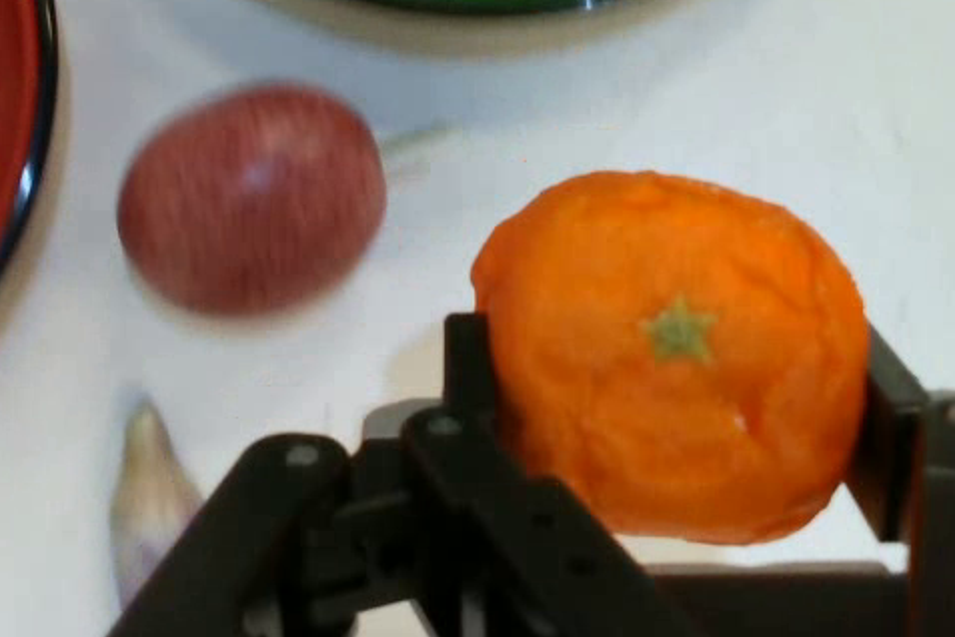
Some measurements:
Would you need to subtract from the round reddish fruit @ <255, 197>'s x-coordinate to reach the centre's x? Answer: no
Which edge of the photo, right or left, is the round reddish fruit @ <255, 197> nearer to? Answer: left
